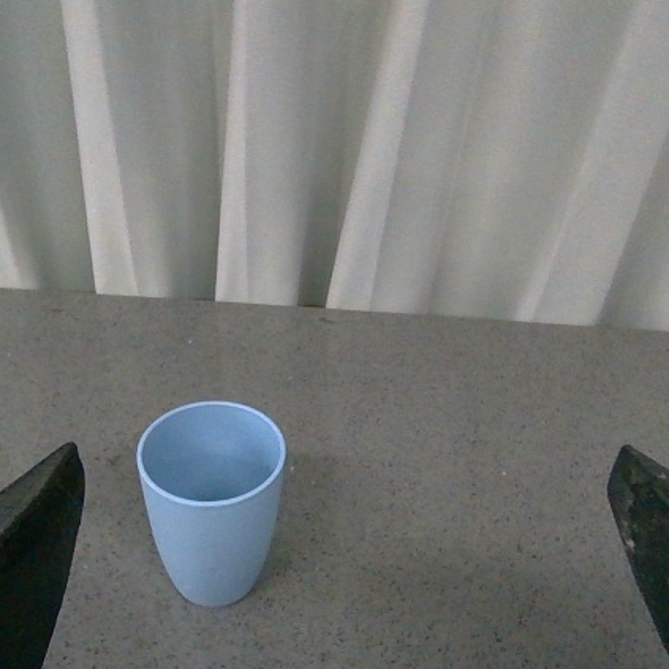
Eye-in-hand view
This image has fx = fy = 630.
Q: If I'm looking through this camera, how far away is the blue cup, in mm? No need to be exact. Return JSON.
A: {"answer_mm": 386}
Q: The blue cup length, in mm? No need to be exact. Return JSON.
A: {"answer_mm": 117}
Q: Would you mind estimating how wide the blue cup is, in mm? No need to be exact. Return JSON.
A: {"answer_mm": 67}
